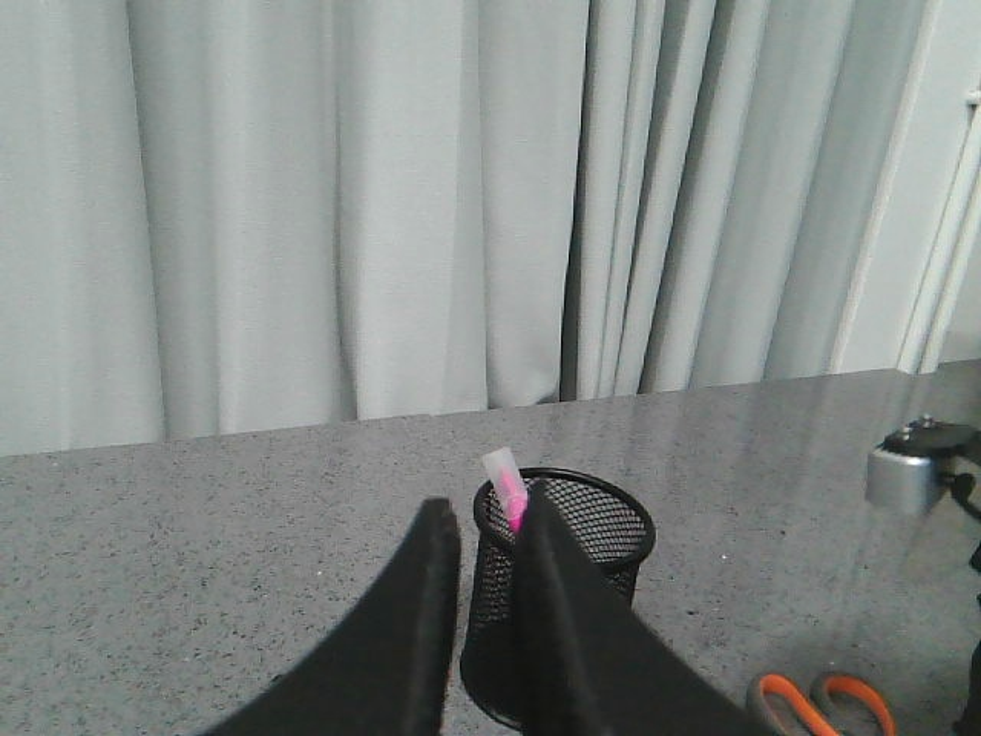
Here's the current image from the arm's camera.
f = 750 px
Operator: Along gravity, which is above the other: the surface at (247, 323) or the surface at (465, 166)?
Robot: the surface at (465, 166)
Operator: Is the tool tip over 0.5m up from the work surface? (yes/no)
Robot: no
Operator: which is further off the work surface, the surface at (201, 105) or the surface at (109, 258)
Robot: the surface at (201, 105)
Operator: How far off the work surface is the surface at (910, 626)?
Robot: roughly 0.000m
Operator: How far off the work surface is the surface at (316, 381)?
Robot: roughly 0.038m
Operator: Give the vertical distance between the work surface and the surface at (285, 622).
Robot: roughly 0.000m
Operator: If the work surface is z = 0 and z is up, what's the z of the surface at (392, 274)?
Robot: roughly 0.132m
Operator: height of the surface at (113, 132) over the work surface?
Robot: roughly 0.233m
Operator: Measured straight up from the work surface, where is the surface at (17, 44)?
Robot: roughly 0.280m
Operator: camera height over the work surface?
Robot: roughly 0.290m
